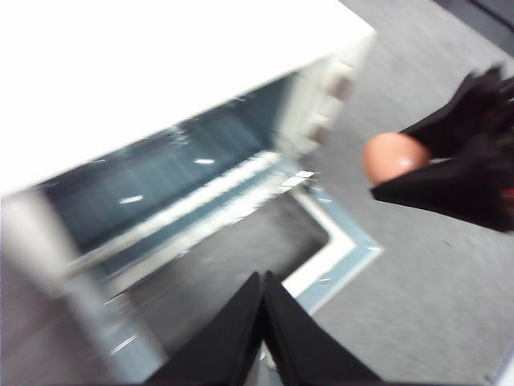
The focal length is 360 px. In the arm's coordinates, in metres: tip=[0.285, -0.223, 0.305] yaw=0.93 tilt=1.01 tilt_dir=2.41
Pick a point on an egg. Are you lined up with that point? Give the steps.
Egg: at (396, 157)
Spot straight below the gripper: below the image
Error right in the image ≈ 0.088 m
Error up in the image ≈ 0.104 m
Image right, in the arm's axes = (cos(yaw), sin(yaw)) = (cos(0.93), sin(0.93)) = (0.598, 0.802)
Image up, in the arm's axes = (-sin(yaw), cos(yaw)) = (-0.802, 0.598)
Move = error right × image right + error up × image up = 0.088 × (0.598, 0.802) + 0.104 × (-0.802, 0.598) = (-0.031, 0.133) m
Target = tip + move = (0.285, -0.223) + (-0.031, 0.133) = (0.254, -0.090) m
Length of the move = √((-0.031)² + 0.133²) = 0.137 m
Lined up (within 0.02 m)? 0.137 ≥ 0.02, so no
